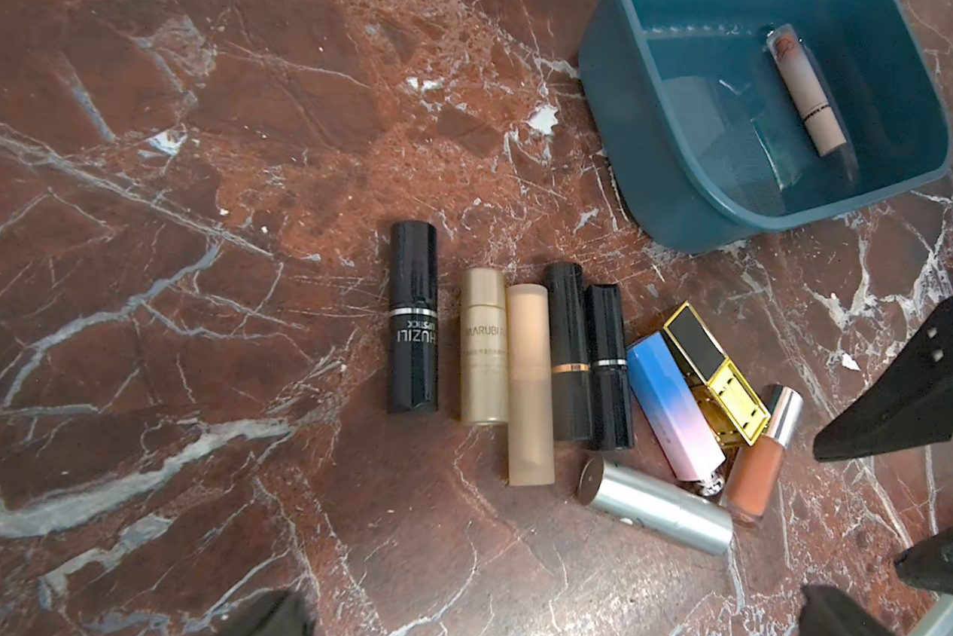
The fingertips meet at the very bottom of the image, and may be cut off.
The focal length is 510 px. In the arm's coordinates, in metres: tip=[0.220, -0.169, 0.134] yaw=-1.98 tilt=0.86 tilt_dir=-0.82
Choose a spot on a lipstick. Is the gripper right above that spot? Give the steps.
Lipstick: at (415, 237)
Spot straight below the gripper: (420, 551)
Error right in the picture ≈ -0.015 m
Error up in the picture ≈ 0.117 m
Picture right, in the arm's axes = (cos(yaw), sin(yaw)) = (cos(-1.98), sin(-1.98)) = (-0.398, -0.917)
Picture up, in the arm's axes = (-sin(yaw), cos(yaw)) = (0.917, -0.398)
Move = error right × picture right + error up × picture up = -0.015 × (-0.398, -0.917) + 0.117 × (0.917, -0.398) = (0.113, -0.033) m
Target = tip + move = (0.220, -0.169) + (0.113, -0.033) = (0.333, -0.202) m
Length of the move = √(0.113² + (-0.033)²) = 0.118 m
Lined up (within 0.02 m)? 0.118 ≥ 0.02, so no
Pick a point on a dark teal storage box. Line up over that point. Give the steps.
Dark teal storage box: at (661, 7)
Spot straight below the gripper: (420, 551)
Error right in the picture ≈ 0.123 m
Error up in the picture ≈ 0.292 m
Picture right, in the arm's axes = (cos(yaw), sin(yaw)) = (cos(-1.98), sin(-1.98)) = (-0.398, -0.917)
Picture up, in the arm's axes = (-sin(yaw), cos(yaw)) = (0.917, -0.398)
Move = error right × picture right + error up × picture up = 0.123 × (-0.398, -0.917) + 0.292 × (0.917, -0.398) = (0.219, -0.229) m
Target = tip + move = (0.220, -0.169) + (0.219, -0.229) = (0.439, -0.398) m
Length of the move = √(0.219² + (-0.229)²) = 0.317 m
Lined up to begin with (within 0.02 m)? 0.317 ≥ 0.02, so no
